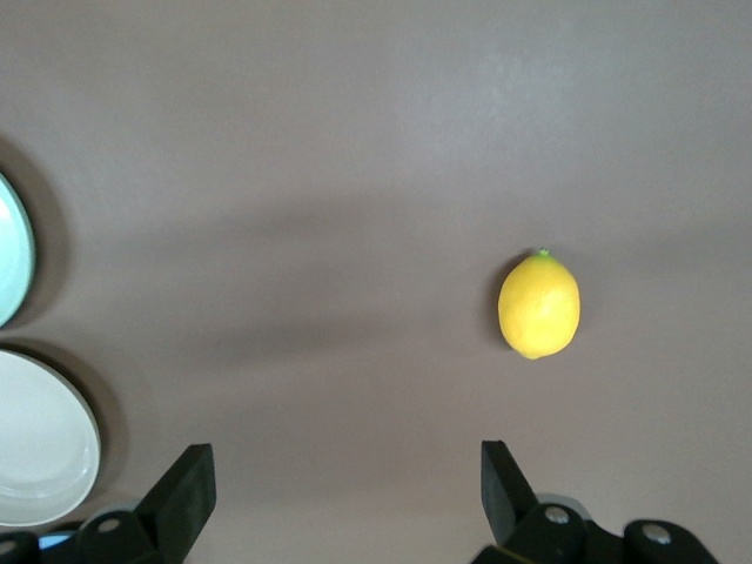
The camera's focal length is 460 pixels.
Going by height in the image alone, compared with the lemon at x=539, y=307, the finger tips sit lower.
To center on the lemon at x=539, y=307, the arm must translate right.
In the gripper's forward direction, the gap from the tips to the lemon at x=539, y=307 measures 19.3 cm.
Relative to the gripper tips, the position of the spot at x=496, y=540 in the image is lower.
